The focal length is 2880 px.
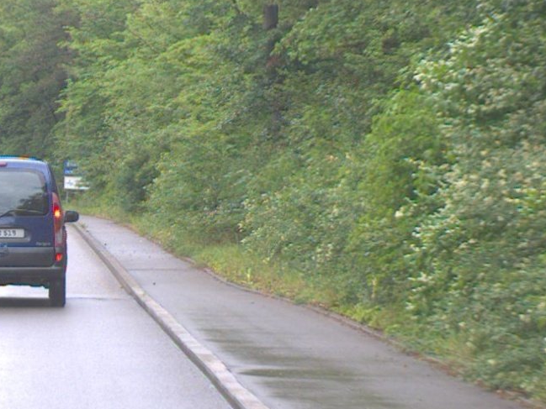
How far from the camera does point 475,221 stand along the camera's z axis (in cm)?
2442

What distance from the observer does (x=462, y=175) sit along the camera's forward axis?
25719 millimetres

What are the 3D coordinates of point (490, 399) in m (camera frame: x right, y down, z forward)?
(1.41, 1.26, 18.94)

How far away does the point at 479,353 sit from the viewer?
72.5ft

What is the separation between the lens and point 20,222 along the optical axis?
3432 centimetres

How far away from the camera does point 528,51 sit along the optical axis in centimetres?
2533

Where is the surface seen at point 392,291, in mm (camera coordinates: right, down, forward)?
(1297, 935, 31524)

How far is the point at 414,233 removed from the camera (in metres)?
26.6

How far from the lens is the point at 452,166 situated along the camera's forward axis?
25792mm

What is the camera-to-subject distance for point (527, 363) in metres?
19.0

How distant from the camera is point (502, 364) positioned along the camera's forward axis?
20.7 metres

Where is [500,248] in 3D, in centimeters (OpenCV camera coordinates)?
(168, 32, 2152)
